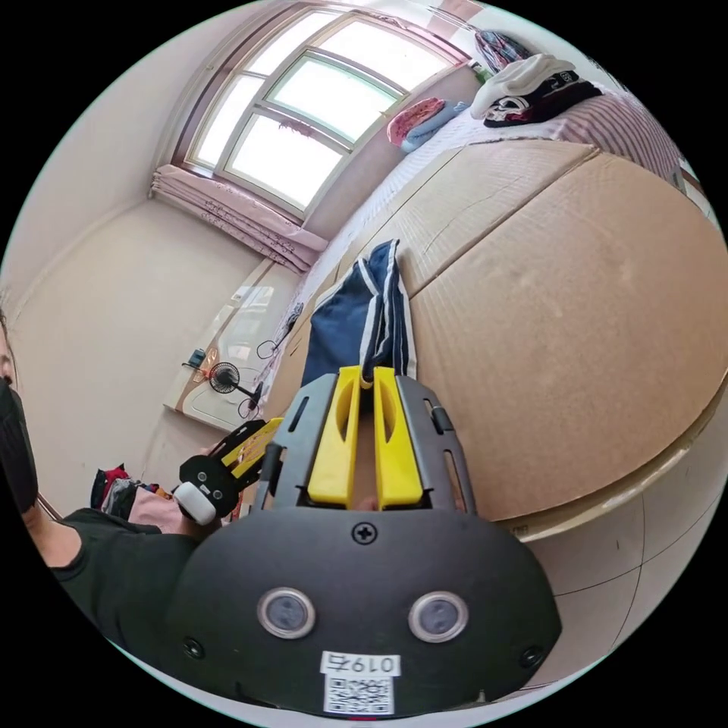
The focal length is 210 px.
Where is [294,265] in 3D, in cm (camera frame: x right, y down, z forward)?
(-149.4, -220.8, 395.9)

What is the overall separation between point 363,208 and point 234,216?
2726 mm

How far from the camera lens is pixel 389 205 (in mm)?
1095

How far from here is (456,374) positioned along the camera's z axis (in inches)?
10.62

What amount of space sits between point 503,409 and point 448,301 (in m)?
0.21

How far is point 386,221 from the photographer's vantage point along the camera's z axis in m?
0.97

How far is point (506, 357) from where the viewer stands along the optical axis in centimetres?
21.9

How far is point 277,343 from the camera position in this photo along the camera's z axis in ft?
8.16

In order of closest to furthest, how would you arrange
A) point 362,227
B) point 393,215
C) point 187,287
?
1. point 393,215
2. point 362,227
3. point 187,287

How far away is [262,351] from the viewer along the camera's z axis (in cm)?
281.2

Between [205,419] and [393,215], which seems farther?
[205,419]

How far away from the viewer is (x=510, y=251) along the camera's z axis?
257 mm

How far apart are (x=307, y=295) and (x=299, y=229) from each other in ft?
6.96

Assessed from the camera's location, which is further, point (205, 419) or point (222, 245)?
point (222, 245)

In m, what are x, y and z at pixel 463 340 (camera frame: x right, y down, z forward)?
(0.137, -0.045, 0.283)

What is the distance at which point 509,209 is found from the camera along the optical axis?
28.1 cm

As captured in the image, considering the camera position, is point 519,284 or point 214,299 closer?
point 519,284

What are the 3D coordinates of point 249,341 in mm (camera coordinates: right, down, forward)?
(-1677, -438, 2783)

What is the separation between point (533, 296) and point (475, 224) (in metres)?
0.26

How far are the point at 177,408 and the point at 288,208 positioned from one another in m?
4.23

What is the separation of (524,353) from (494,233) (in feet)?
0.83

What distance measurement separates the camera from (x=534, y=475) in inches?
5.73

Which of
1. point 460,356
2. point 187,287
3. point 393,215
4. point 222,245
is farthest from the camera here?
point 222,245
